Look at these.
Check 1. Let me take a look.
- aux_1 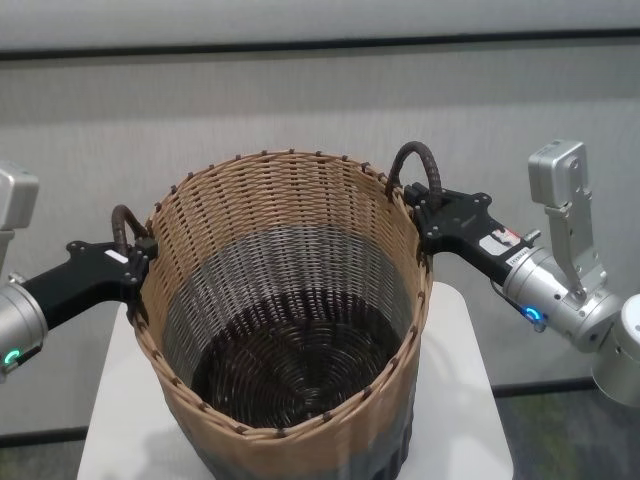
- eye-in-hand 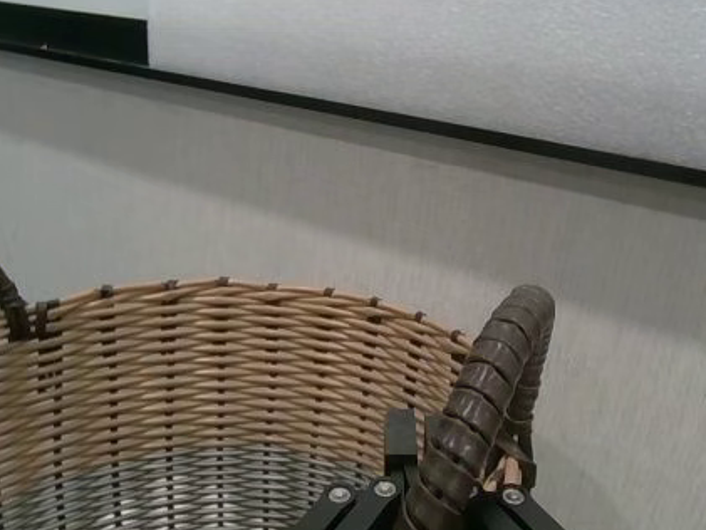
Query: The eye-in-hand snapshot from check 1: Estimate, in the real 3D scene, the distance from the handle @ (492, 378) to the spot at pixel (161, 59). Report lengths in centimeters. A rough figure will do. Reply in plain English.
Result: Roughly 65 centimetres.
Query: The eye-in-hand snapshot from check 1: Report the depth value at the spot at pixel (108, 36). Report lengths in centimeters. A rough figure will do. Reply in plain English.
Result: The spot at pixel (108, 36) sits about 76 centimetres away.
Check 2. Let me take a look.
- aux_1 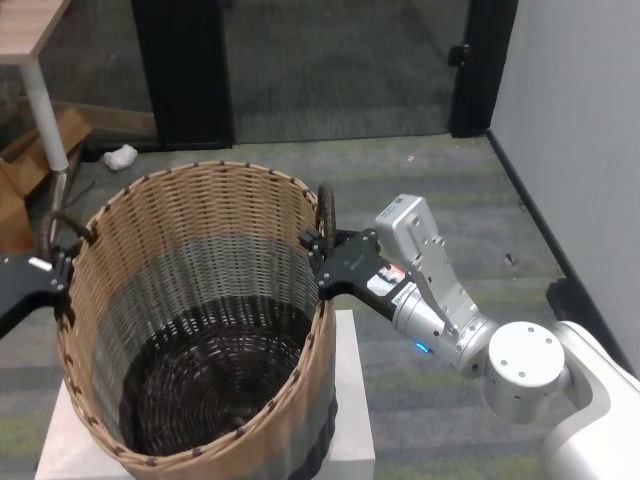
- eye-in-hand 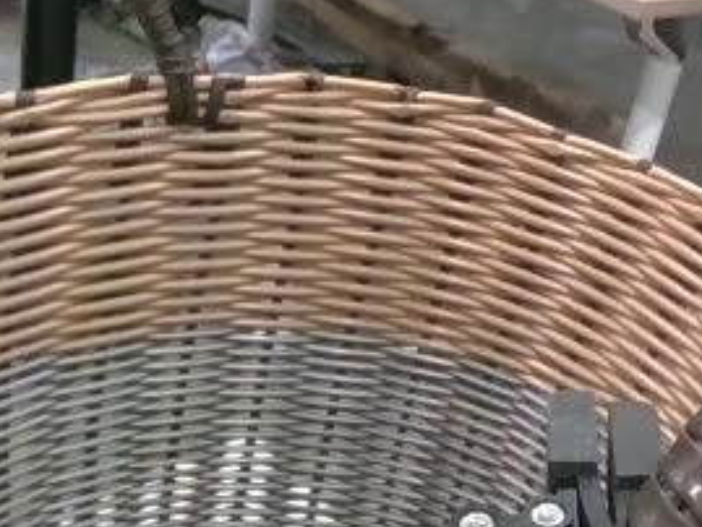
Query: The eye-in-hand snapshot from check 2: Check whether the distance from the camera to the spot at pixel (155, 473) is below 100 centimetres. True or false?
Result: True.
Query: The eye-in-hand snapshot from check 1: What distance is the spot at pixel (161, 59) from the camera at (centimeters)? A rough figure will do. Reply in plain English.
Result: I'd estimate 70 centimetres.
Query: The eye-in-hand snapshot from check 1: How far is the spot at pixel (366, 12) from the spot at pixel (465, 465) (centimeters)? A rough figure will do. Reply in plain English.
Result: approx 48 centimetres
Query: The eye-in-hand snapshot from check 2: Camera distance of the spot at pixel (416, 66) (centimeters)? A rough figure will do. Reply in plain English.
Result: The camera is 249 centimetres from the spot at pixel (416, 66).
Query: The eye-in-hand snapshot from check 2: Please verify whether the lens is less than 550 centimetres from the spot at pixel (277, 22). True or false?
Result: True.
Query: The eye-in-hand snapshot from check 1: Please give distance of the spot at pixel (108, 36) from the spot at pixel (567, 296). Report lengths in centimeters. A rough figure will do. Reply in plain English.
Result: Estimated: 58 centimetres.
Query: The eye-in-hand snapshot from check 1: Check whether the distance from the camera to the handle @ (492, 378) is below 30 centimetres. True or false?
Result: True.
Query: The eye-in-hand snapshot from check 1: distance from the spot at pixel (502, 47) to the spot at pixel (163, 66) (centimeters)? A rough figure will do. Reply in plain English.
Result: I get 38 centimetres.
